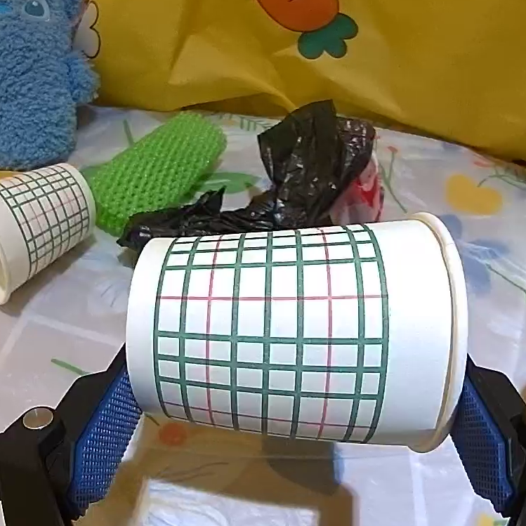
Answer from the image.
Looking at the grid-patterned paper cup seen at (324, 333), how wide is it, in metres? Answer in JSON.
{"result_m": 0.051}
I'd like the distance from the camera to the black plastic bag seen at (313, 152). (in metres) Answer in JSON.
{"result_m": 0.248}
